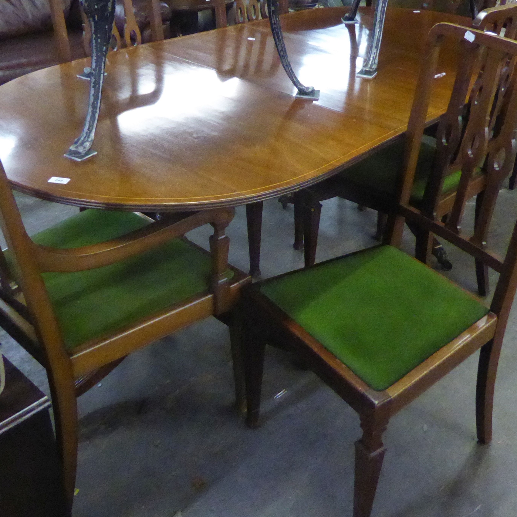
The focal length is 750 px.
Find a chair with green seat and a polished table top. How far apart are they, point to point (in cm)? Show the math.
Chair with green seat: pixel (399, 293), depth ≈ 160.8 cm
Polished table top: pixel (215, 115), depth ≈ 172.6 cm
Gap in the image plane ≈ 56.8 cm
Depth gap = 172.6 − 160.8 = 11.8 cm
Total distance = √(gap in the image plane² + depth gap²) = √(56.8² + 11.8²) = 58.0 cm
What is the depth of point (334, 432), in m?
1.832
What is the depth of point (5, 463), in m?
1.309
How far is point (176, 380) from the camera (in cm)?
196.9
